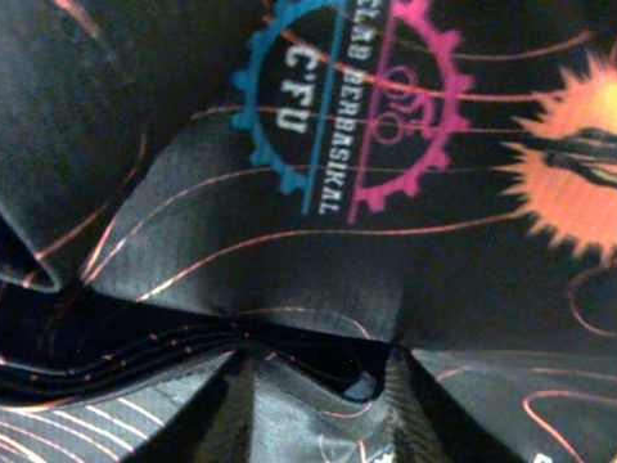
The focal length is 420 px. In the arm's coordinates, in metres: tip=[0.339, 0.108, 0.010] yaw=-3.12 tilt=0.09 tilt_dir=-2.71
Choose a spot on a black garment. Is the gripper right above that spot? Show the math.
Black garment: at (262, 264)
Where the gripper would land: (315, 367)
Offset right in the picture ≈ -0.012 m
Offset up in the picture ≈ 0.023 m
Picture right, in the arm's axes = (cos(yaw), sin(yaw)) = (cos(-3.12), sin(-3.12)) = (-1.000, -0.022)
Picture up, in the arm's axes = (-sin(yaw), cos(yaw)) = (0.022, -1.000)
Move = offset right × picture right + offset up × picture up = -0.012 × (-1.000, -0.022) + 0.023 × (0.022, -1.000) = (0.013, -0.023) m
New position = tip + move = (0.339, 0.108) + (0.013, -0.023) = (0.352, 0.085) m
Distance to move = √(0.013² + (-0.023)²) = 0.026 m
Lined up (within 0.02 m)? 0.026 ≥ 0.02, so no
